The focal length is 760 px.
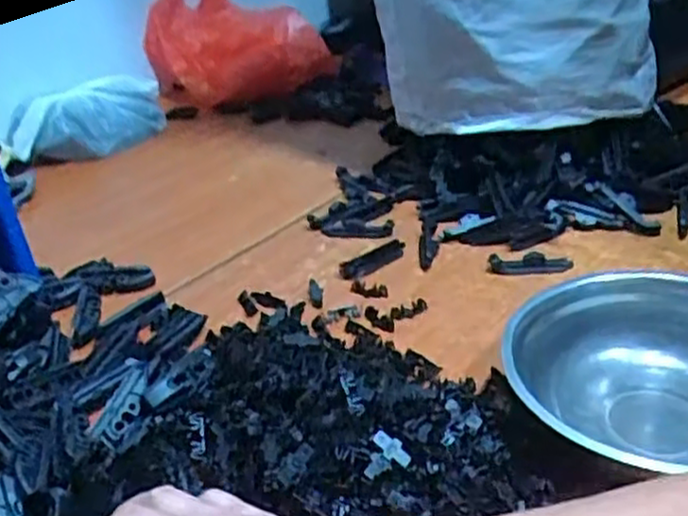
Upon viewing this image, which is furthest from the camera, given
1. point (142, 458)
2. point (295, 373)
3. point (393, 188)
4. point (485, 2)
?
point (393, 188)

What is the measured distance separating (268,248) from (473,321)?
0.836 ft

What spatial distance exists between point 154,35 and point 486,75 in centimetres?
66.7

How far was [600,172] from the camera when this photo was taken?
0.80 meters

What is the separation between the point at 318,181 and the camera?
94.4 centimetres

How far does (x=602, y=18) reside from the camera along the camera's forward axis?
77.5 centimetres

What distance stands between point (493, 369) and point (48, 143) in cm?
74.5

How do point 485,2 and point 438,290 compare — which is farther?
point 485,2

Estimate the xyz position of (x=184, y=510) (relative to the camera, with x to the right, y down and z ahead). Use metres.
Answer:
(-0.079, 0.126, 0.379)

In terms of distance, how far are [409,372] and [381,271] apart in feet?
0.51

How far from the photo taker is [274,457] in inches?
19.00

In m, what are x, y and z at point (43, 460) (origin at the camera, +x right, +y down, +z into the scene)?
(-0.189, 0.128, 0.480)

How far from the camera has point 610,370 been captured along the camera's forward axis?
56.3 centimetres

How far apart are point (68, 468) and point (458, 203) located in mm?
481

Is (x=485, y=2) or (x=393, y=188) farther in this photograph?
(x=393, y=188)

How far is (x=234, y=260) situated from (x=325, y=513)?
387 millimetres

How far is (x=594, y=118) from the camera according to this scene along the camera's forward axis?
786 millimetres

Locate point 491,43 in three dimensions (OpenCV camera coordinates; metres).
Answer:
(0.152, -0.220, 0.778)

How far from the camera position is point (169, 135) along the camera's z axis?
3.754ft

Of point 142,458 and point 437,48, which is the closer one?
point 142,458

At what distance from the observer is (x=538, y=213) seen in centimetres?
76.2

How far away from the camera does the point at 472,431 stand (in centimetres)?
49.9

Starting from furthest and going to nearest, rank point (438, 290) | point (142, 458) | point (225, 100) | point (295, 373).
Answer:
1. point (225, 100)
2. point (438, 290)
3. point (295, 373)
4. point (142, 458)
